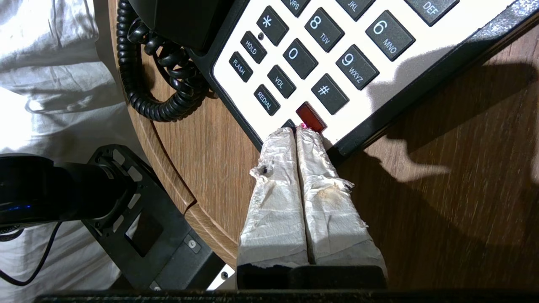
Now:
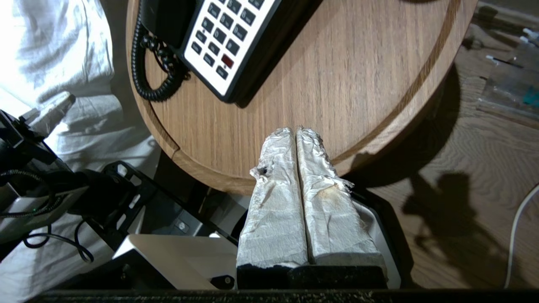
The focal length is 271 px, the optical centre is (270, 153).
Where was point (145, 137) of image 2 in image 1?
hidden
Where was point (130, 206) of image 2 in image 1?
[129, 206]
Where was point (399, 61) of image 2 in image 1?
out of view
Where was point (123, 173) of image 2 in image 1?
[119, 162]
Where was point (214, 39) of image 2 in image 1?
[284, 65]
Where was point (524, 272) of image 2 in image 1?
out of view
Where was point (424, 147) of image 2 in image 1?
hidden
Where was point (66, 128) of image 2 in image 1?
[40, 107]
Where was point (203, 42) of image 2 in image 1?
[257, 63]
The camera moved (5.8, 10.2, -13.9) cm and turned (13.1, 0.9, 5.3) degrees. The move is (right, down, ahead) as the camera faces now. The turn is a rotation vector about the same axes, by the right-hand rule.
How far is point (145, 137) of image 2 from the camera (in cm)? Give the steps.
In image 1: hidden, so can't triangulate
Depth by eye ≈ 67.9 cm
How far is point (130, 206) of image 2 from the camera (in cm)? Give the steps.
In image 1: (129, 206)
Lens distortion: small
Corrected for the turn = (129, 206) rotated by (-13.1, -0.9, -5.3) degrees = (121, 290)
Shift in y = 290 − 206 = 84 px
Pixels from centre = 290 − 153 = 137 px
Depth = (focal length × move down − pixels from centre × move ahead) / shift = (271 × 10.2 − 137 × (-13.9)) / 84 = (2764.2 − (-1904.3)) / 84 = 4668.5 / 84 = 55.6 cm
